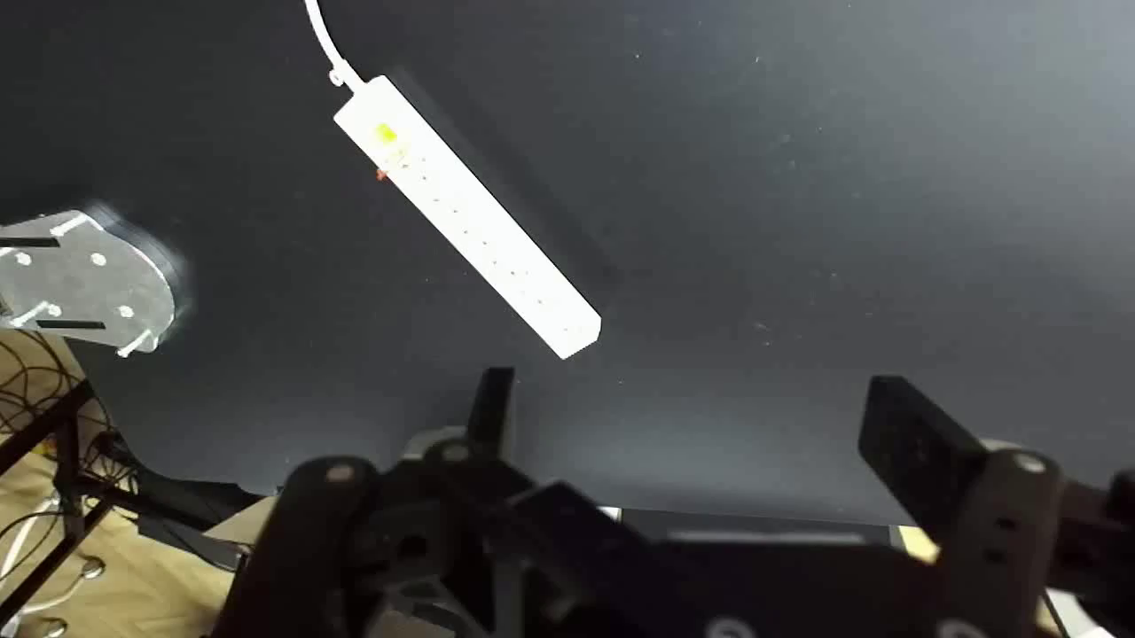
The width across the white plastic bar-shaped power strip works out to 6 centimetres.
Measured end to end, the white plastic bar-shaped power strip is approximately 33 centimetres.
